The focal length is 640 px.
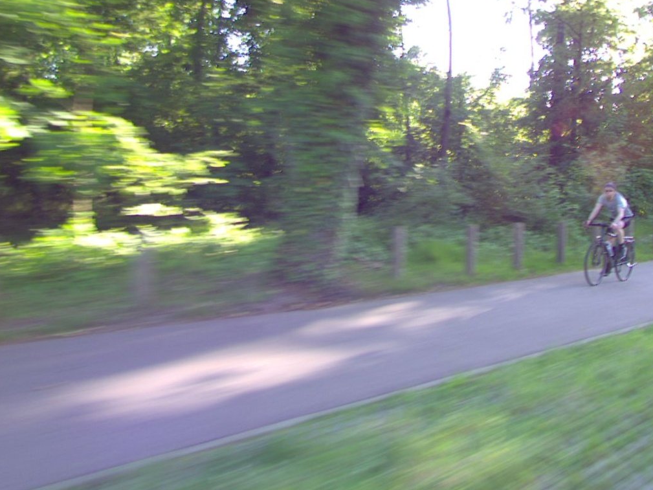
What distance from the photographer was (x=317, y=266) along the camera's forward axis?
8.09 m

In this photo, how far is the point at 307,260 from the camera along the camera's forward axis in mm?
8056

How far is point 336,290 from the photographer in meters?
8.33

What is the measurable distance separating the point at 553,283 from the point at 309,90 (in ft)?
17.0

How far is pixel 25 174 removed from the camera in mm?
7730

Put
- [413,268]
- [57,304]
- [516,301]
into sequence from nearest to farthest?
[57,304], [516,301], [413,268]

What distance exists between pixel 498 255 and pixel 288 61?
255 inches

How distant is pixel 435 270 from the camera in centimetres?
1023

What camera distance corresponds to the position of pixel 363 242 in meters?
11.6

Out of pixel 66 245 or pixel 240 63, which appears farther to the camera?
pixel 240 63

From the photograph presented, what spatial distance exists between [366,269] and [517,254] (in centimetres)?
351

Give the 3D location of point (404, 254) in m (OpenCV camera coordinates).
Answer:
(1.38, 0.15, 11.32)

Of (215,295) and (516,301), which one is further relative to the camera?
(516,301)

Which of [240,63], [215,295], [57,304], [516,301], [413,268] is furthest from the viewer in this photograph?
[240,63]

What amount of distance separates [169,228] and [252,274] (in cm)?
202

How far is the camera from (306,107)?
25.7 feet

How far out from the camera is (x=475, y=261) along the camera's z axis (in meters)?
10.7

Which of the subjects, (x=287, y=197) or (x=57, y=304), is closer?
(x=57, y=304)

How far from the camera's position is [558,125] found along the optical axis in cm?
3332

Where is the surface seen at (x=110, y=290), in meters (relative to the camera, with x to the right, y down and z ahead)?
(-2.48, 0.50, 7.41)

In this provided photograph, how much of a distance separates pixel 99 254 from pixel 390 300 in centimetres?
375

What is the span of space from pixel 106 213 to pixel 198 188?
3.23 m

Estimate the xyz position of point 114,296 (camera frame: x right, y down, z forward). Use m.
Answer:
(-2.36, 0.54, 7.20)
